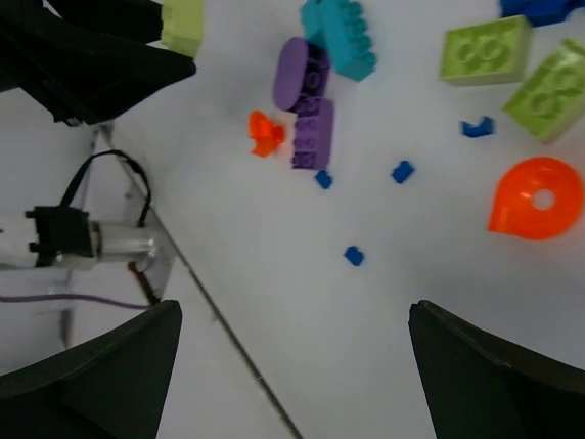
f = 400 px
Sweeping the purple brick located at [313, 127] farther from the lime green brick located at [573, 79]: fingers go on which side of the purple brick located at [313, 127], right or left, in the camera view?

Right.

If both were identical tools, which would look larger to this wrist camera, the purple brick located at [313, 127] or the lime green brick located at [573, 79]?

The lime green brick.

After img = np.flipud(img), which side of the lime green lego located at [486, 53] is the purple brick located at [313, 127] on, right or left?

Left.

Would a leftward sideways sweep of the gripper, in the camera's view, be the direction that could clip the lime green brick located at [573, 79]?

No.

